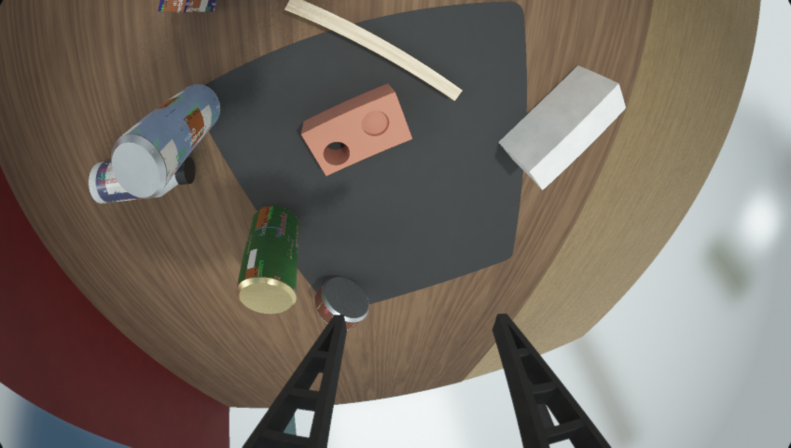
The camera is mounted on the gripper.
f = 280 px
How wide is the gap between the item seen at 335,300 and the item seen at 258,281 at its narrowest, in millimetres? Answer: 85
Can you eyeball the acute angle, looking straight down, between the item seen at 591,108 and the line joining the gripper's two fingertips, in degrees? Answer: 47
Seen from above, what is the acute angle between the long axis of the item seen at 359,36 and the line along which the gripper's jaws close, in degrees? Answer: 33
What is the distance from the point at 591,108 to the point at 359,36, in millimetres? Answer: 260
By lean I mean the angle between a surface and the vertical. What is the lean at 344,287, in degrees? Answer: 0
